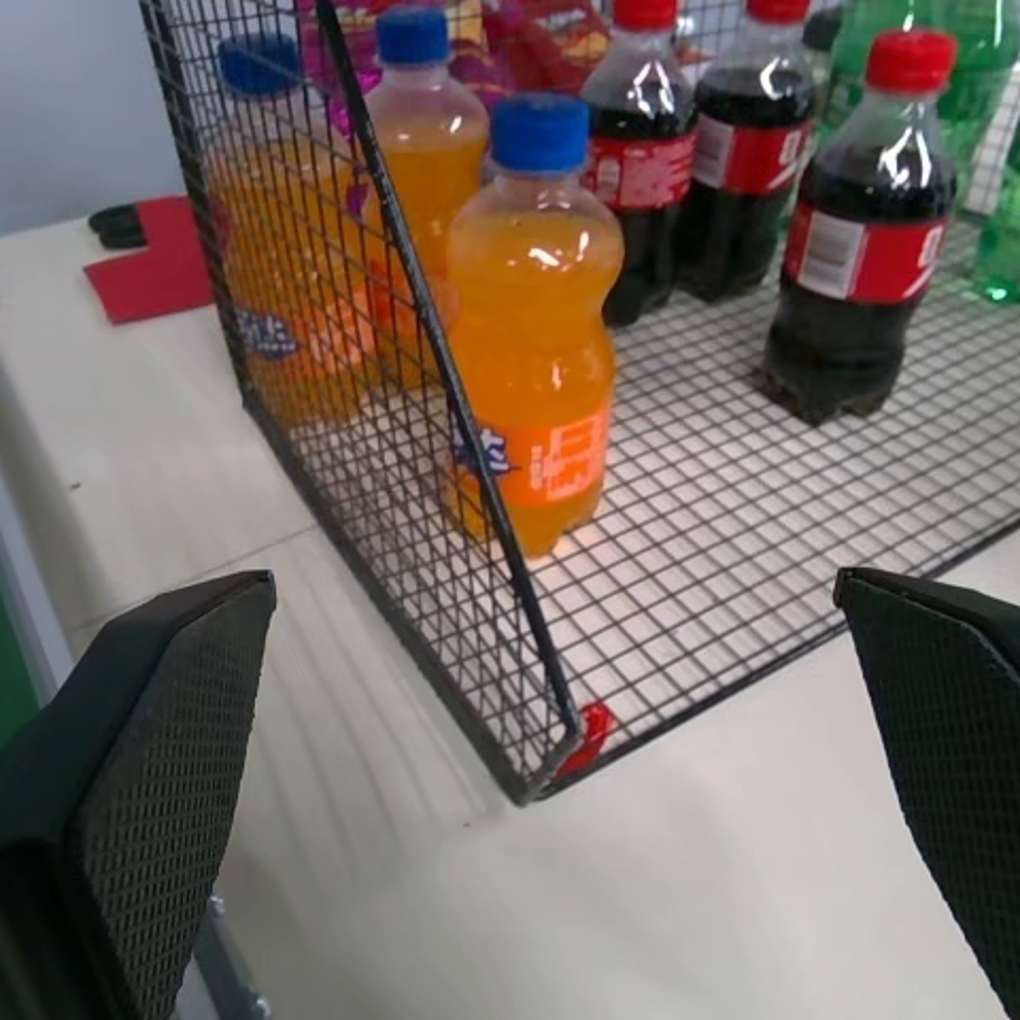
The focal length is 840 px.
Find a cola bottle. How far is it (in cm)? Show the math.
Position in the image: (878, 181)
Edge pixels: (798, 206), (940, 245)
Span in pixels = √((940 − 798)² + (245 − 206)²) = 147 px
Actual span ≈ 5.6 cm
Depth = focal length × actual span ÷ span in pixels = 840 × 5.6 ÷ 147 = 32.0 cm
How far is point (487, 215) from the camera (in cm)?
24.6
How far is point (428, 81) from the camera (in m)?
0.319
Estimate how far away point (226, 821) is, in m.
0.086
